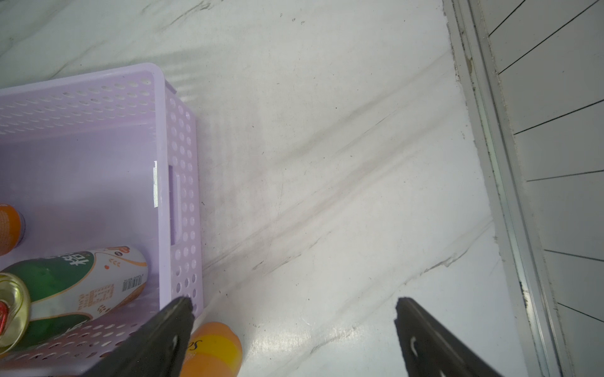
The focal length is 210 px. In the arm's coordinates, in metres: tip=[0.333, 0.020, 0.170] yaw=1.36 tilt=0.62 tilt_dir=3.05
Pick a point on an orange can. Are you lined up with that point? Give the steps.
Orange can: at (215, 354)
Spot straight below the gripper: (306, 256)
Error right in the image ≈ -0.084 m
Error up in the image ≈ -0.079 m
Image right, in the arm's axes = (cos(yaw), sin(yaw)) = (cos(1.36), sin(1.36)) = (0.209, 0.978)
Image up, in the arm's axes = (-sin(yaw), cos(yaw)) = (-0.978, 0.209)
Move = error right · image right + error up · image up = -0.084 · (0.209, 0.978) + (-0.079) · (-0.978, 0.209) = (0.060, -0.099) m
Target = tip + move = (0.333, 0.020) + (0.060, -0.099) = (0.393, -0.079) m
Distance to move = √(0.060² + (-0.099)²) = 0.116 m
Lined up (within 0.02 m)? 0.116 ≥ 0.02, so no
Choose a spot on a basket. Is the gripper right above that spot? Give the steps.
Basket: at (99, 181)
Spot straight below the gripper: (306, 256)
Error right in the image ≈ -0.275 m
Error up in the image ≈ 0.085 m
Image right, in the arm's axes = (cos(yaw), sin(yaw)) = (cos(1.36), sin(1.36)) = (0.209, 0.978)
Image up, in the arm's axes = (-sin(yaw), cos(yaw)) = (-0.978, 0.209)
Move = error right · image right + error up · image up = -0.275 · (0.209, 0.978) + 0.085 · (-0.978, 0.209) = (-0.141, -0.251) m
Target = tip + move = (0.333, 0.020) + (-0.141, -0.251) = (0.192, -0.231) m
Distance to move = √((-0.141)² + (-0.251)²) = 0.288 m
Lined up (within 0.02 m)? 0.288 ≥ 0.02, so no
